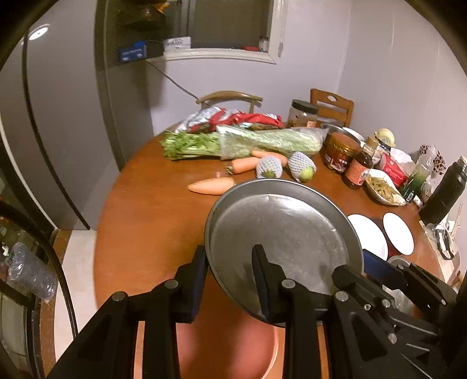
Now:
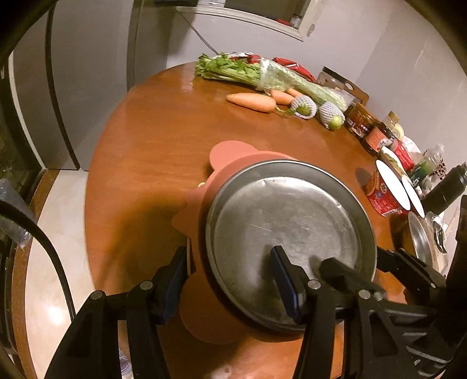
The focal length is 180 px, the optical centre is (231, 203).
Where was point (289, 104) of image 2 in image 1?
[255, 169]
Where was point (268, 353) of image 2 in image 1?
out of view
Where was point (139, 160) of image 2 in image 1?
[124, 278]
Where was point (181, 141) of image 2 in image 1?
[151, 255]
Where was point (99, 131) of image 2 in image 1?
[99, 197]
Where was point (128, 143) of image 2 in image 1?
[114, 261]
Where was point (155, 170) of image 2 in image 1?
[136, 287]
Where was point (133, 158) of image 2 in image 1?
[120, 276]
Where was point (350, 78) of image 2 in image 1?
[331, 89]
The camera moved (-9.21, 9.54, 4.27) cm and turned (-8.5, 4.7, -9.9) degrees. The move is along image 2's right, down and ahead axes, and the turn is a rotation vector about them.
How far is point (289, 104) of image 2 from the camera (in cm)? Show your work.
Same point in image 1: (255, 169)
Lens distortion: too large to triangulate
Depth: about 35.0 cm
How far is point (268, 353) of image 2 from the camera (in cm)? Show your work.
Same point in image 1: out of view, so can't triangulate
Depth: about 10.1 cm
